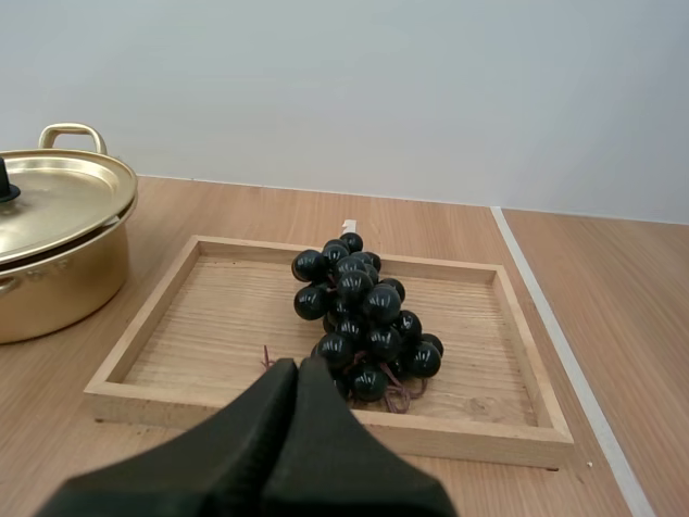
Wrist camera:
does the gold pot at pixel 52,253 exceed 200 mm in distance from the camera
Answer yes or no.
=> Yes.
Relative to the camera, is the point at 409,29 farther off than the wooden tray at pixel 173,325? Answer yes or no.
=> Yes.
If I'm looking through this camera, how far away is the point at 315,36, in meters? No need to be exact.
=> About 0.40 m.
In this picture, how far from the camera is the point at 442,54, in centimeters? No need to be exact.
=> About 40 cm.
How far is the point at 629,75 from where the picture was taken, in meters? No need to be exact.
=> About 0.40 m.
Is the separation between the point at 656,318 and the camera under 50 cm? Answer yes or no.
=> Yes.
